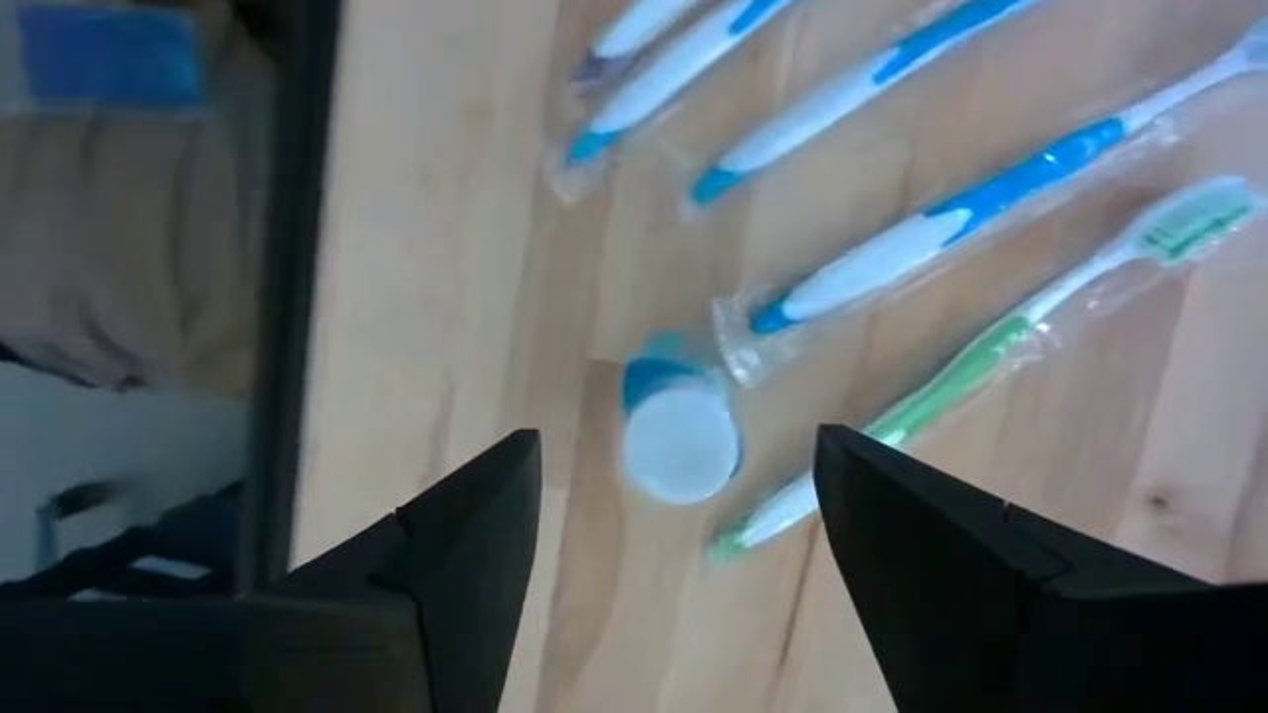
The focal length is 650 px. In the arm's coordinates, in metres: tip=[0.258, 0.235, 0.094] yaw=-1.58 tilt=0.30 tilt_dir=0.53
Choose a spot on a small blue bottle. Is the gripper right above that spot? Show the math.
Small blue bottle: pixel (678, 430)
Where the gripper would land: (697, 439)
Error right in the picture ≈ -0.004 m
Error up in the picture ≈ 0.002 m
Picture right, in the arm's axes = (cos(yaw), sin(yaw)) = (cos(-1.58), sin(-1.58)) = (-0.009, -1.000)
Picture up, in the arm's axes = (-sin(yaw), cos(yaw)) = (1.000, -0.009)
Move = error right × picture right + error up × picture up = -0.004 × (-0.009, -1.000) + 0.002 × (1.000, -0.009) = (0.002, 0.004) m
Goal = tip + move = (0.258, 0.235) + (0.002, 0.004) = (0.260, 0.239) m
Length of the move = √(0.002² + 0.004²) = 0.004 m
Lined up (within 0.02 m)? 0.004 < 0.02, so yes
